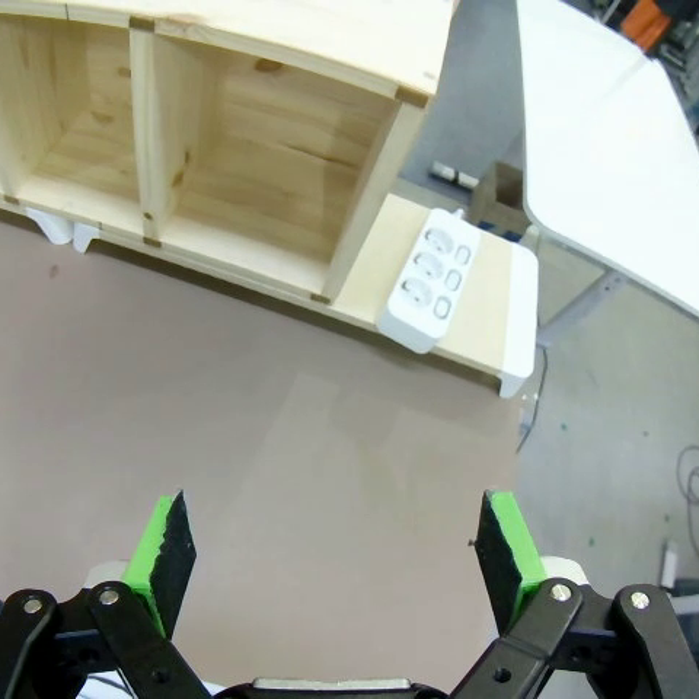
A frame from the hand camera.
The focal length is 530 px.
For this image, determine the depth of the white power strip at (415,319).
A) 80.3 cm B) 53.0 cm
B) 53.0 cm

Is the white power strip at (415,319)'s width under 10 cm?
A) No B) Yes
B) Yes

